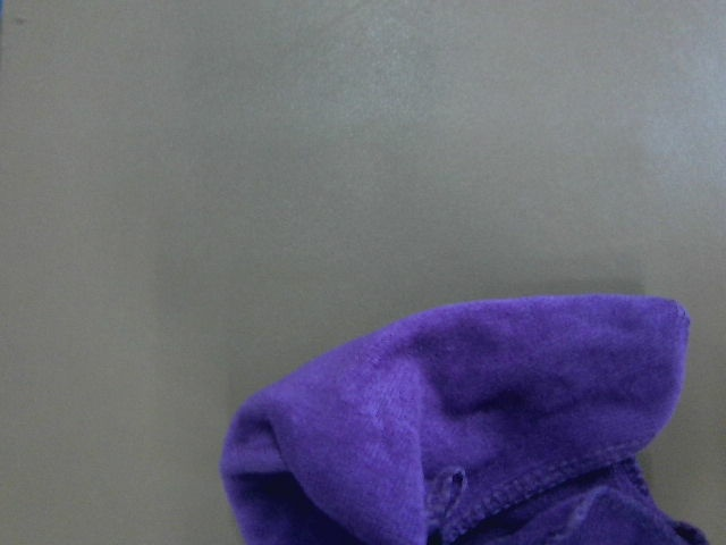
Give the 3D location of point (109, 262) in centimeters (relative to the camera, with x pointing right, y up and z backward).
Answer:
(-9.5, 0.3, -19.4)

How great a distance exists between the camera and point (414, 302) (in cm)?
19.5

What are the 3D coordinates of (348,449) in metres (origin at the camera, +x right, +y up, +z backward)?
(-0.005, -0.052, -0.152)

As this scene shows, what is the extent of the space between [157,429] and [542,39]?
0.679 feet

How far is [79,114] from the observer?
198 millimetres

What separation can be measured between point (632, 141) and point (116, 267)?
20.1 cm

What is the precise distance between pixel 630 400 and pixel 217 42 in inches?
7.77

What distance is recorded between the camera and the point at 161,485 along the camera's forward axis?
0.618 feet

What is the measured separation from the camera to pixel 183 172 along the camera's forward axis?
19.7 cm

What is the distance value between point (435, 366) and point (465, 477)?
1.53 inches

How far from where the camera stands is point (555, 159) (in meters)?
0.200

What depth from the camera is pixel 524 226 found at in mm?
198

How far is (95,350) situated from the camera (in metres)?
0.192

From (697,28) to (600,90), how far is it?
4.7cm

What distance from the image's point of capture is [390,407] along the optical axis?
16.1 cm

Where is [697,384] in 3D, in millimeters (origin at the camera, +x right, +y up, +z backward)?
(124, -42, -195)

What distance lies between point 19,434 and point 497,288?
0.598ft

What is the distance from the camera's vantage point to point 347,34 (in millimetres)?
202
